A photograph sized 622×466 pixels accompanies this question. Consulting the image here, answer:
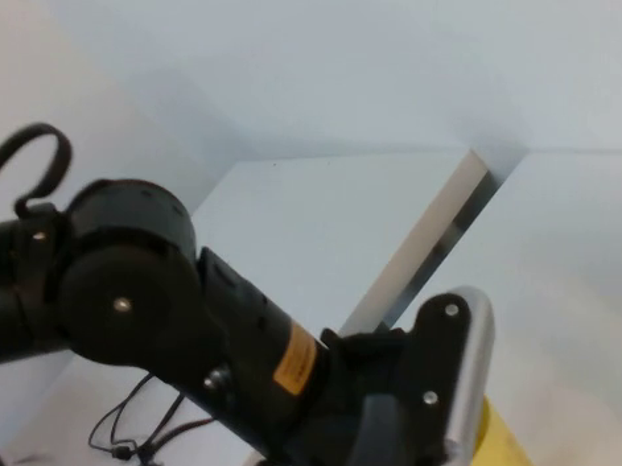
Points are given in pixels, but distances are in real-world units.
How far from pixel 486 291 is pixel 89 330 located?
0.42 m

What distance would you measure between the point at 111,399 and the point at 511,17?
2.454ft

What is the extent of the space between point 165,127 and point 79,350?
4.080 ft

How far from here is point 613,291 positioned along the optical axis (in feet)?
1.85

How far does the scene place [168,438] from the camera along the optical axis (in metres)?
0.90

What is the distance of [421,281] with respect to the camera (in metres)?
0.86

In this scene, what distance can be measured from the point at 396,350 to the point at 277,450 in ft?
0.24

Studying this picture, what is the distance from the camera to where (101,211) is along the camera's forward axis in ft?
1.07

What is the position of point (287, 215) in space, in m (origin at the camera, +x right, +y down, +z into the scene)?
(-0.033, -0.024, 1.096)

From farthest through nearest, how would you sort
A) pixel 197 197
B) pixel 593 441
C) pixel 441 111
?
pixel 197 197 → pixel 441 111 → pixel 593 441

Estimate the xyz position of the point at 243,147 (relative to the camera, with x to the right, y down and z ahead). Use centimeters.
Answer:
(-11.1, -14.2, 132.5)

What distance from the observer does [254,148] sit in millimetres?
1298

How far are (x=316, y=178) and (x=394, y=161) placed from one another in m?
0.17

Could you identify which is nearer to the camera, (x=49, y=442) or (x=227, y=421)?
(x=227, y=421)

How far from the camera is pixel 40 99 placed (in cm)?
142.8

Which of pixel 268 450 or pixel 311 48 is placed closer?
pixel 268 450

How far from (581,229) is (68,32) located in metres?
1.06

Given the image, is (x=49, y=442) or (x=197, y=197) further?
(x=197, y=197)

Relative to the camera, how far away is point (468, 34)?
26.90 inches

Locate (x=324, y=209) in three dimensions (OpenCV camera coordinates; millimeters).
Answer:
(17, -31, 1024)

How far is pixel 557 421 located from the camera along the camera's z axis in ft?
1.69

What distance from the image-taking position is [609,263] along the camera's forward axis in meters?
0.58

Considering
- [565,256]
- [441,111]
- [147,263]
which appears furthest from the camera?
[441,111]
